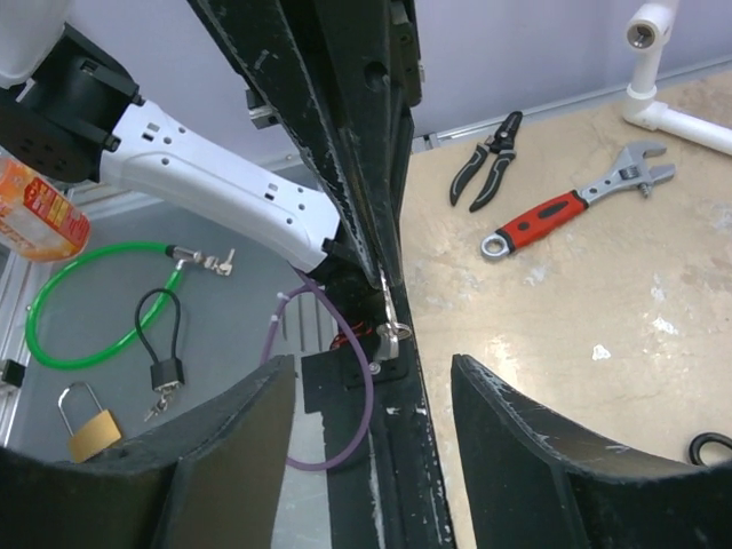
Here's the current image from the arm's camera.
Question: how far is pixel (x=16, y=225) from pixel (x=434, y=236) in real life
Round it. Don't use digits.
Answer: Twenty-one inches.

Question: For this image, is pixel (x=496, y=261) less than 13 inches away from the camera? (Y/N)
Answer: N.

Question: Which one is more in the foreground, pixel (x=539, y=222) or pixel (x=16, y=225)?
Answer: Pixel (x=539, y=222).

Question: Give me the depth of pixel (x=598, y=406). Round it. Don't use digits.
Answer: Eighteen inches.

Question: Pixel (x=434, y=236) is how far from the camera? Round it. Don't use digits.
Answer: Twenty-four inches.

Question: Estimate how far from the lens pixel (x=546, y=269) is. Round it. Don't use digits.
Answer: Twenty-two inches.

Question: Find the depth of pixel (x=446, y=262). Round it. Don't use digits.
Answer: Twenty-three inches.

